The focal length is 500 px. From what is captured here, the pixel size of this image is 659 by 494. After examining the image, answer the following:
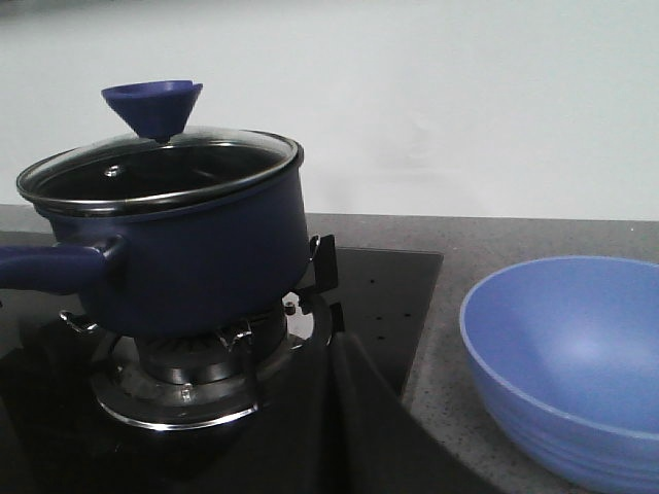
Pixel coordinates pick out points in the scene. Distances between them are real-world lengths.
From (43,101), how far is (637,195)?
2.424ft

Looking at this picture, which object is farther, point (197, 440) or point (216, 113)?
point (216, 113)

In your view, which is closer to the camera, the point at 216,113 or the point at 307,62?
the point at 307,62

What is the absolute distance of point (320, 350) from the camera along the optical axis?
4.11 inches

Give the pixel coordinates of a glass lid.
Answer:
(154, 164)

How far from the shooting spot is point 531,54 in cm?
50.0

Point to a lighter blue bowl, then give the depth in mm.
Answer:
(567, 360), 325 mm

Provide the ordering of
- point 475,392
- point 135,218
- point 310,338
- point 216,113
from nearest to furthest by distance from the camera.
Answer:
1. point 135,218
2. point 475,392
3. point 310,338
4. point 216,113

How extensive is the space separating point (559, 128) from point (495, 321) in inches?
11.54

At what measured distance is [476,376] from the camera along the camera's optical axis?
0.818 ft

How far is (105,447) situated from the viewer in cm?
30.9

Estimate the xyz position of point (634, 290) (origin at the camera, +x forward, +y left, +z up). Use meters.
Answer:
(0.310, -0.184, -0.033)

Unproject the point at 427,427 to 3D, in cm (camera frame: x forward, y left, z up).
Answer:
(30.3, -5.6, -11.5)

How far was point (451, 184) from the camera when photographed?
0.58 m

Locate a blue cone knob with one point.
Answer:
[152, 106]

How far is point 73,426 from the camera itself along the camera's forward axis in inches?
12.99

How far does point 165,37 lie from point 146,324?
0.43 metres

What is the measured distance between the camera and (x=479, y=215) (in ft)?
1.92

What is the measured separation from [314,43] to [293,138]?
4.35 inches

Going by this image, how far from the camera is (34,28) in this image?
0.64 meters
